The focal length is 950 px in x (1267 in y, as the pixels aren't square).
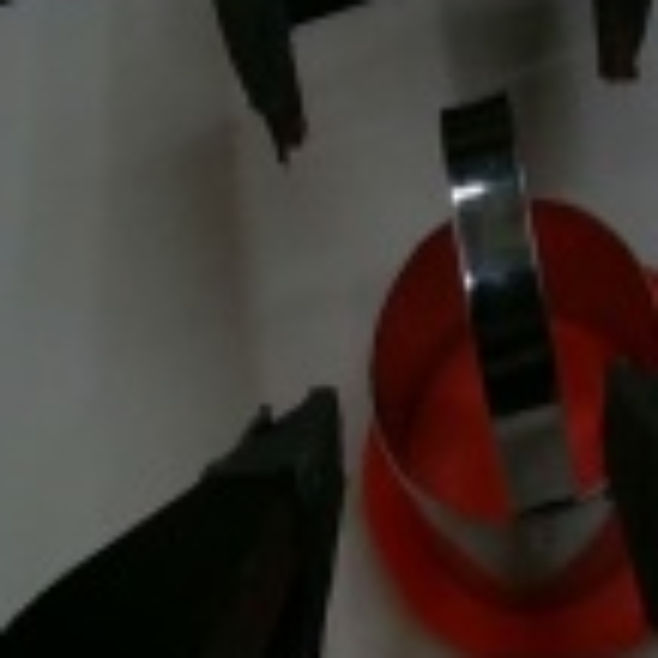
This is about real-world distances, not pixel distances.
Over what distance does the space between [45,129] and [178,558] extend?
0.22 m

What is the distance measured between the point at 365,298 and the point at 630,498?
0.12 meters

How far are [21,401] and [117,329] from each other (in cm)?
2.8

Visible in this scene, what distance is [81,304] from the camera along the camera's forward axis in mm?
263

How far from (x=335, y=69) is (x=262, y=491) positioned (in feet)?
0.60

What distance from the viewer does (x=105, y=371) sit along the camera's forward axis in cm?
25.2

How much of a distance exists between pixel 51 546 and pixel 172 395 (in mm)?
39

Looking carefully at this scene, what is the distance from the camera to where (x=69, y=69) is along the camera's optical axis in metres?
0.30

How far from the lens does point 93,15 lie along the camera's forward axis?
0.31 meters

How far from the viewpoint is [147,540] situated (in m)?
0.10

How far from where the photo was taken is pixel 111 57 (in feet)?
0.99

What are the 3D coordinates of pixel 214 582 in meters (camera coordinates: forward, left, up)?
(0.091, 0.011, -0.018)

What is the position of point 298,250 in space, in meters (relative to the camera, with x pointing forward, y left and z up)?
(0.253, 0.008, 0.016)

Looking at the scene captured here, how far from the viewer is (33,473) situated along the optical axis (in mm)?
244

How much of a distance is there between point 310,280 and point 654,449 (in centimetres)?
13.9

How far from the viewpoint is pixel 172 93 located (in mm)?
289

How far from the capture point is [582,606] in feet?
0.61

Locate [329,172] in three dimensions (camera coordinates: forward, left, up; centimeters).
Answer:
(26.1, 0.0, 3.2)
